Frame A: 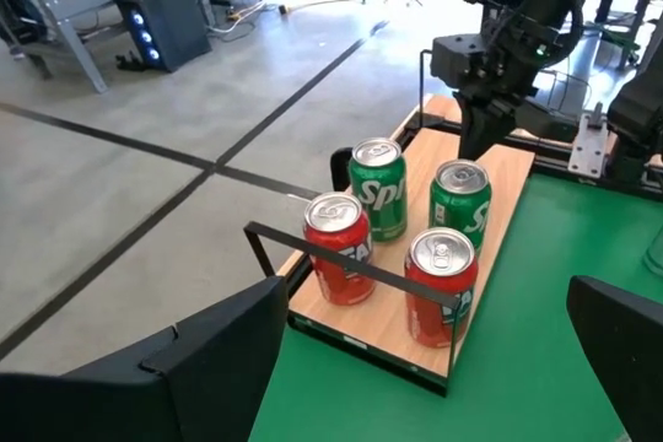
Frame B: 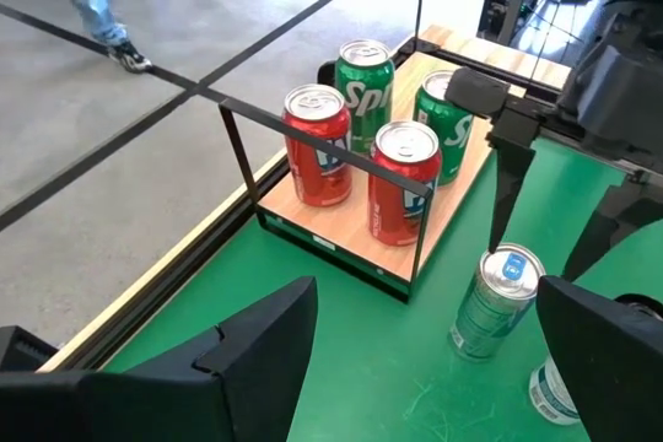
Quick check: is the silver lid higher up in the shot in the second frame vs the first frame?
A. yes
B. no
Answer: A
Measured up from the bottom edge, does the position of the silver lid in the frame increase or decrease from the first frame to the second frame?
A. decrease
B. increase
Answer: B
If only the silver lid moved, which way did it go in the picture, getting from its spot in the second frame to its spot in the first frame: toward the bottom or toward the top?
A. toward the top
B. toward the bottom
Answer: B
